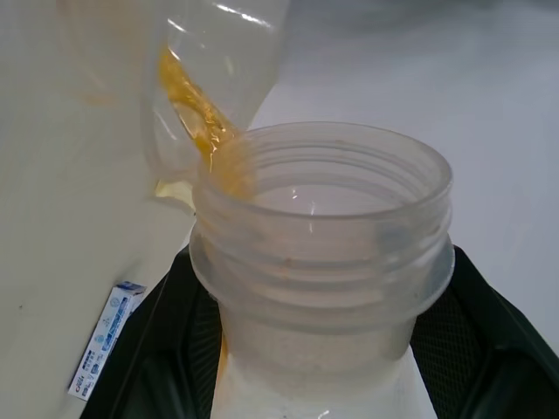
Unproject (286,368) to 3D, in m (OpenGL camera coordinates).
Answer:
(0.002, -0.035, -0.076)

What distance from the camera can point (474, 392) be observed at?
0.209 feet

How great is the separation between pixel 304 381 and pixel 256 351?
14 mm

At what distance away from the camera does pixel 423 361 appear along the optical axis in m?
0.076

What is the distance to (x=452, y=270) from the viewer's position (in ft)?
0.235

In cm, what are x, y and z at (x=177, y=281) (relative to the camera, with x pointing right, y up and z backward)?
(-1.9, -1.4, -6.8)

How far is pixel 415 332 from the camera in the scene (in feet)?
0.257

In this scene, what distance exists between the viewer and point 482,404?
64 mm

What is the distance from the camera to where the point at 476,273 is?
0.069m

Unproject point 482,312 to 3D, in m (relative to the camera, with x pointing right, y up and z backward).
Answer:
(0.039, -0.019, -0.064)

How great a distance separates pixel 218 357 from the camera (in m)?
0.078

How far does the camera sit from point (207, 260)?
0.231 feet

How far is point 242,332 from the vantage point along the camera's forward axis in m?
0.072
